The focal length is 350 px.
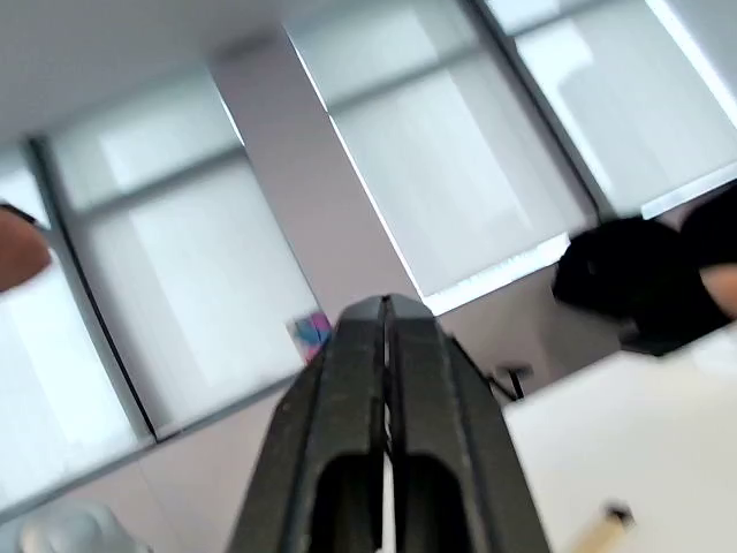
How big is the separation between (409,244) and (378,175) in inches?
15.94

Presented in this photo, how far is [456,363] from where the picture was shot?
6.8 cm

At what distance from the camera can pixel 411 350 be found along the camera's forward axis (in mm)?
68

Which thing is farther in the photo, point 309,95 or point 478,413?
point 309,95

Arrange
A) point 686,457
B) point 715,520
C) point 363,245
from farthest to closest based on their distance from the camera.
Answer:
point 363,245, point 686,457, point 715,520

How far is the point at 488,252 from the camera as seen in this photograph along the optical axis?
1.810 m

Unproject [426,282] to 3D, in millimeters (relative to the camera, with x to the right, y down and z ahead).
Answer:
(275, -58, 1785)

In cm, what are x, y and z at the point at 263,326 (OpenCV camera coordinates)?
(-54.4, 16.0, 172.8)

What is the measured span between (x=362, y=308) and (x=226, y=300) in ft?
5.962

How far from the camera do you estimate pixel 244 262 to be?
1770 millimetres

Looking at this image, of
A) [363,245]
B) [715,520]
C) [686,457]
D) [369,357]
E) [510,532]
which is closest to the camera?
[510,532]

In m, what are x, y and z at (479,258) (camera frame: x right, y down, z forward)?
(0.551, -0.184, 1.805)

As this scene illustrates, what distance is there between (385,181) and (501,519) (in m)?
1.901

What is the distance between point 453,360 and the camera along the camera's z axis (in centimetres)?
6.8

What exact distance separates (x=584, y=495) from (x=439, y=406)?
65.6 centimetres

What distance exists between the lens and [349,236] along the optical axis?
1698mm

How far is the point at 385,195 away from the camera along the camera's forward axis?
1.835 metres

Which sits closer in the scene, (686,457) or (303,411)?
(303,411)

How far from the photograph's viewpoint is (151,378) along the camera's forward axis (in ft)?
5.579

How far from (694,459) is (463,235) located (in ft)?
4.642

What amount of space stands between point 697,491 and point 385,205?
5.241 ft

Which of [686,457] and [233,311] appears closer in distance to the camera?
[686,457]

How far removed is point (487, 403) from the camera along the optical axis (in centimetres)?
6.4
